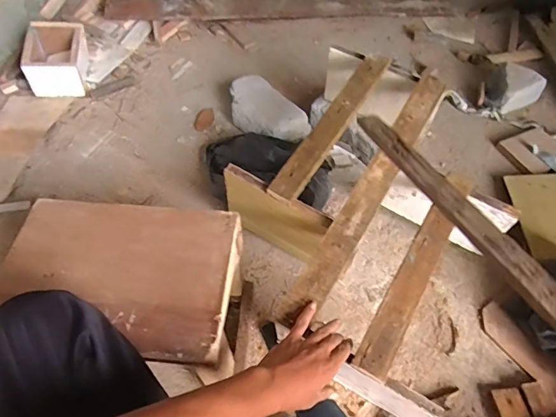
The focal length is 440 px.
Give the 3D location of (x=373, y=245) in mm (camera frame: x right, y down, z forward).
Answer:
(191, 74, 876)

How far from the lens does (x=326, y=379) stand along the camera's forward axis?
0.537m

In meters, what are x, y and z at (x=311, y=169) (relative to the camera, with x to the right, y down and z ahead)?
(0.056, -0.066, 0.731)

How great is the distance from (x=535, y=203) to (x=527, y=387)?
38.1 centimetres

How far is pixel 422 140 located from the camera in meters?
1.032

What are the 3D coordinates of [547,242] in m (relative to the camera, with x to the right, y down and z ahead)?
(0.513, 0.065, 0.830)

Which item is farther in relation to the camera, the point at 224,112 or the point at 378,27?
the point at 378,27

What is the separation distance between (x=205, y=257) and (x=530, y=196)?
0.710 metres

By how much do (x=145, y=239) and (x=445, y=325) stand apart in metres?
0.539

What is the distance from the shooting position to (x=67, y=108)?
1099mm

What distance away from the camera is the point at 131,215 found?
0.667 meters

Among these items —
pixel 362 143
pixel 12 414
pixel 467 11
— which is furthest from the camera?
pixel 467 11

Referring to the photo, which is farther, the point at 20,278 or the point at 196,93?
the point at 196,93

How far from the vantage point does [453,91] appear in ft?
3.710

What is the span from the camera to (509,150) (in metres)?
1.016

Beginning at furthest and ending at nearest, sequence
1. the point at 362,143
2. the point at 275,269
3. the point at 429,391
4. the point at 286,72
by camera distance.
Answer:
1. the point at 286,72
2. the point at 362,143
3. the point at 275,269
4. the point at 429,391

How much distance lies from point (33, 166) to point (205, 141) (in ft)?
1.288

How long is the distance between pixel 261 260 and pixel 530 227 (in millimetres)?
534

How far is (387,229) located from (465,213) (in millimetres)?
408

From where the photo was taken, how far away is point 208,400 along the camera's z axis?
1.410ft

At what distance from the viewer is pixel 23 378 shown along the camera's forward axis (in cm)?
40.5

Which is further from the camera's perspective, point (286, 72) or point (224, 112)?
point (286, 72)

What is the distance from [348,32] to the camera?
4.280 ft
